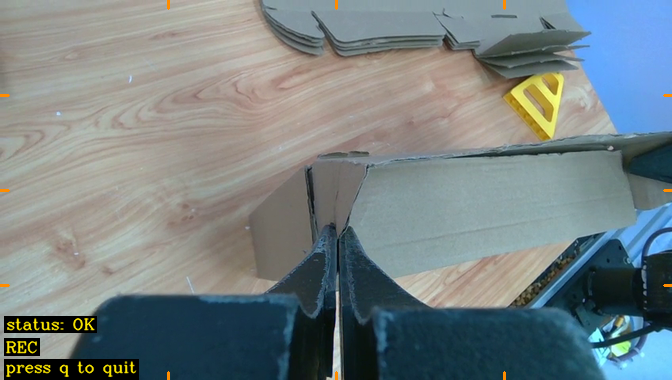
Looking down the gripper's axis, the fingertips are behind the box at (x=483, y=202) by 4 cm.
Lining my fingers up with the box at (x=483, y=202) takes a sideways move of 8 cm to the right.
